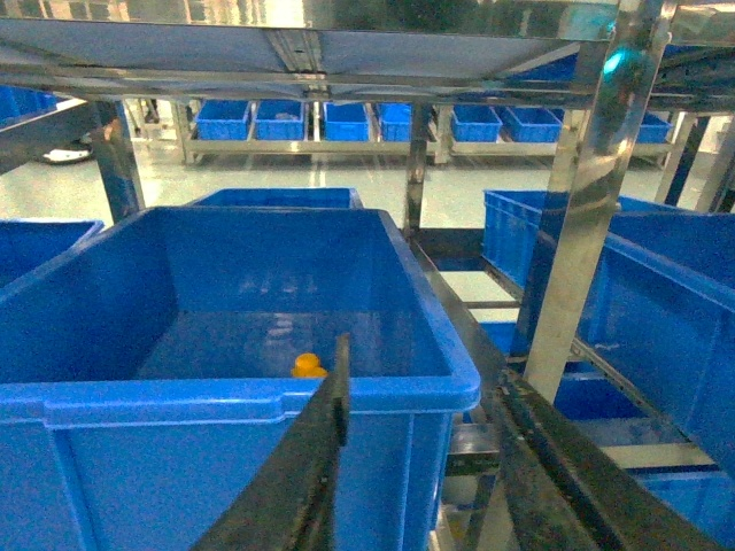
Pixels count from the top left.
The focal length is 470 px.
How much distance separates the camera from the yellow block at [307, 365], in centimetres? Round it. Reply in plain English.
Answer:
Seen from the camera, the yellow block at [307, 365] lies at a depth of 49 cm.
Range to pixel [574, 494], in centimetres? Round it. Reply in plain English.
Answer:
The distance from the camera to pixel [574, 494] is 7 cm.
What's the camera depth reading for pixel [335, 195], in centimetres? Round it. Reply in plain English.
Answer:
Along the camera's viewing axis, pixel [335, 195] is 111 cm out.
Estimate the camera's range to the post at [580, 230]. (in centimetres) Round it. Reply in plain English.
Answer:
From where the picture was taken, the post at [580, 230] is about 34 cm away.
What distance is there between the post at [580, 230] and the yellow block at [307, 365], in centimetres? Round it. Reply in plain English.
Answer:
Measured point to point, the post at [580, 230] and the yellow block at [307, 365] are 30 cm apart.
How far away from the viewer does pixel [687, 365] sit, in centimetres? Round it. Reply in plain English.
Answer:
Pixel [687, 365] appears at a camera distance of 48 cm.
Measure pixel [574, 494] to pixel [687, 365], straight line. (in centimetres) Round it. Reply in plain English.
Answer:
distance from pixel [574, 494] to pixel [687, 365] is roughly 51 cm
